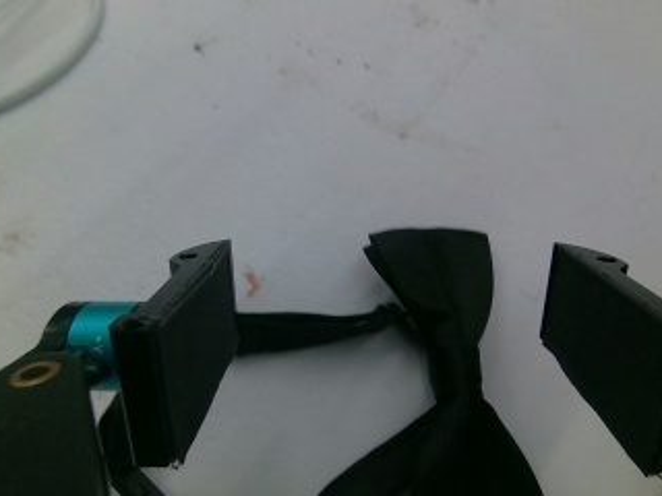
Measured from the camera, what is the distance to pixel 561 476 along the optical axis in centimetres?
13.5

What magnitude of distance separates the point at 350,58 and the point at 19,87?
16.6cm

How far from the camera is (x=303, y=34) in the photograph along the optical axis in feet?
0.761

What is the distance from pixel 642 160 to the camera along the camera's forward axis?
0.182 metres

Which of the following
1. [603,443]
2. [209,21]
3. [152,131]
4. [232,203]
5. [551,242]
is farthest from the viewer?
[209,21]

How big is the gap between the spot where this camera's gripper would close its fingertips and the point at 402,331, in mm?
53

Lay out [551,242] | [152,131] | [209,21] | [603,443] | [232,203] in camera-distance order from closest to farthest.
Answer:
[603,443] < [551,242] < [232,203] < [152,131] < [209,21]

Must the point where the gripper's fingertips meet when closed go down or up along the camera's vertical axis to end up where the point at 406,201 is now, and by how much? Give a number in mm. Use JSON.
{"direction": "up", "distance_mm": 26}

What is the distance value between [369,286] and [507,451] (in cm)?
7.1

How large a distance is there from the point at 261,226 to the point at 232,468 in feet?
0.292

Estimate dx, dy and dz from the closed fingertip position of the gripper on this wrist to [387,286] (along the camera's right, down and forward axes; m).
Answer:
(0.008, 0.007, 0.055)

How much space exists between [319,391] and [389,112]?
126 mm

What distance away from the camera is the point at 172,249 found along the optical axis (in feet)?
0.601

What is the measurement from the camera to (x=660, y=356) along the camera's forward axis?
0.069 m

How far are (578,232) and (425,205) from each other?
0.060 meters

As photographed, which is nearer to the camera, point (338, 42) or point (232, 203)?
point (232, 203)

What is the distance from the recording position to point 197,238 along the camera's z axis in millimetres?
185

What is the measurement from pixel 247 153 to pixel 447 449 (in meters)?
0.143

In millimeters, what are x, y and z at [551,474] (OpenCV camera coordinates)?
(68, 70, 136)

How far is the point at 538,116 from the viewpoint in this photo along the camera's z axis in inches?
7.71

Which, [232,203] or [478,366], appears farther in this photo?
[232,203]

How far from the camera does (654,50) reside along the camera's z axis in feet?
0.679

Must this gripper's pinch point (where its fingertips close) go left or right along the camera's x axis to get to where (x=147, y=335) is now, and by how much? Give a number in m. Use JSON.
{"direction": "left", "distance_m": 0.040}

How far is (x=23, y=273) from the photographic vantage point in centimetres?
18.5

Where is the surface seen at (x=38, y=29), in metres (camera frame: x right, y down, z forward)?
(-0.162, -0.121, 0.251)

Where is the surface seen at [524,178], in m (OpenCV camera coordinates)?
(0.080, -0.029, 0.183)
